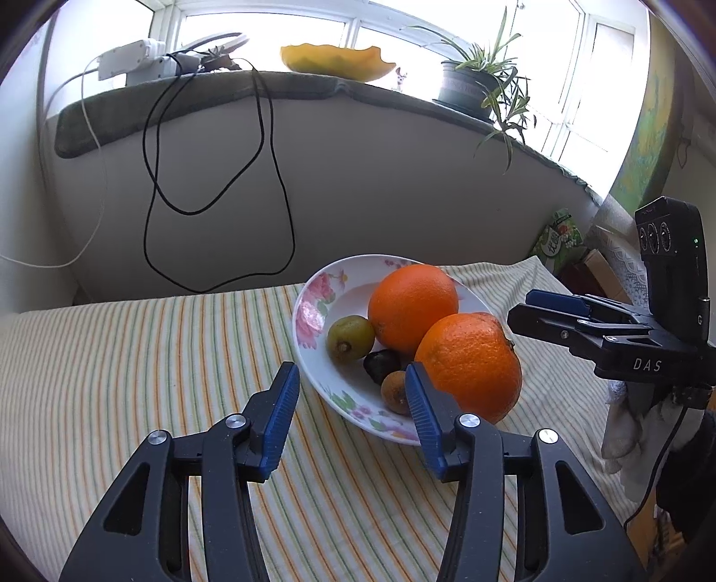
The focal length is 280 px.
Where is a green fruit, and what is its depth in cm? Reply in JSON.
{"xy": [350, 338], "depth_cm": 18.0}
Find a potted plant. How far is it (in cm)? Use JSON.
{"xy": [470, 81], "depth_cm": 37.7}
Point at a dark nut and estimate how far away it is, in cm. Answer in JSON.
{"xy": [381, 365], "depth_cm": 18.4}
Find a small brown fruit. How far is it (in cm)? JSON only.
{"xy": [394, 394], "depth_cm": 16.1}
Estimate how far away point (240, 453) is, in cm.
6.6
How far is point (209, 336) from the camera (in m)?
0.194
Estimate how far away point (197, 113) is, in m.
0.249
